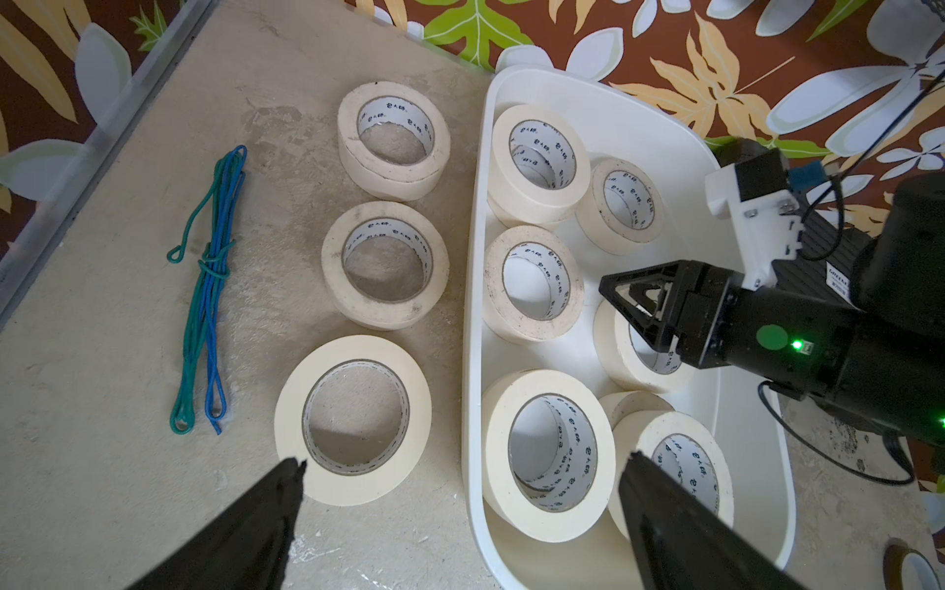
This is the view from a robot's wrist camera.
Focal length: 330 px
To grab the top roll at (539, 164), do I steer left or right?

right

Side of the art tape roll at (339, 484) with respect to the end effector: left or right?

left

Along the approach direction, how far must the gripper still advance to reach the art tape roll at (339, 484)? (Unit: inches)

3.7in

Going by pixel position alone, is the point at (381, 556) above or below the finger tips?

below

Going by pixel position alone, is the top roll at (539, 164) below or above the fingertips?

above

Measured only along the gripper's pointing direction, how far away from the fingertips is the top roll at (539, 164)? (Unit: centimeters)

36.8cm

